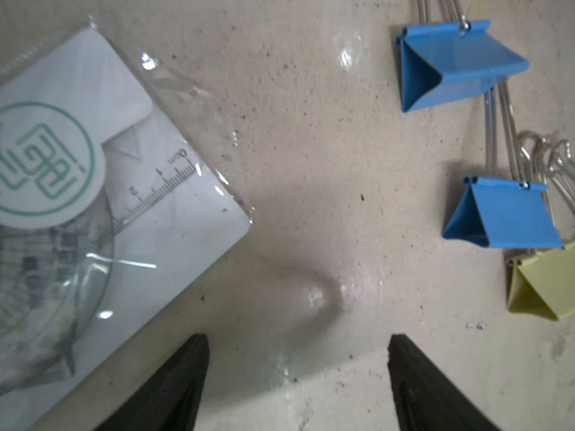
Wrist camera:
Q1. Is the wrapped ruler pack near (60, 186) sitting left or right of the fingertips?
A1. Confirmed: left.

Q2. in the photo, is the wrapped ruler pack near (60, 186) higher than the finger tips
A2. Yes.

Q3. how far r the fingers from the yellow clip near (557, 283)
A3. Distance is 145 mm.

